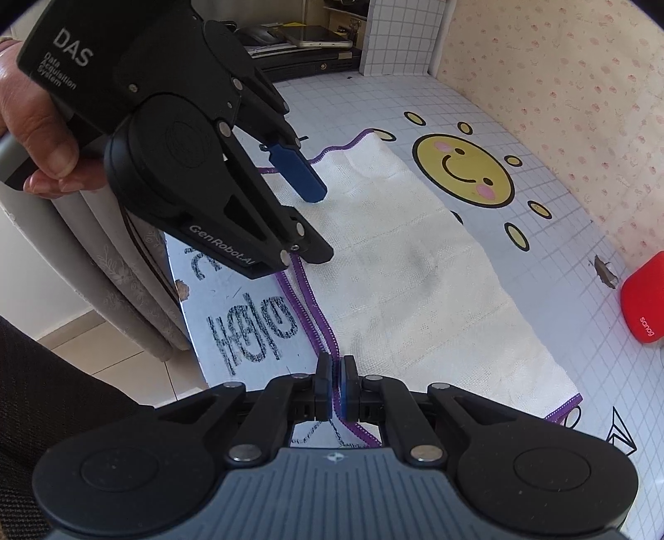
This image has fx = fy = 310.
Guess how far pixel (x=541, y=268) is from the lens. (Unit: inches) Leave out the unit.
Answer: 9.1
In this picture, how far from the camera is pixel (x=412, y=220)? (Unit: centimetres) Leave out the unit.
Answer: 22.8
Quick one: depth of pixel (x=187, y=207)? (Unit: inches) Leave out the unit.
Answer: 3.3
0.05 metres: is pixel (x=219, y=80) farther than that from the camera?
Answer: yes
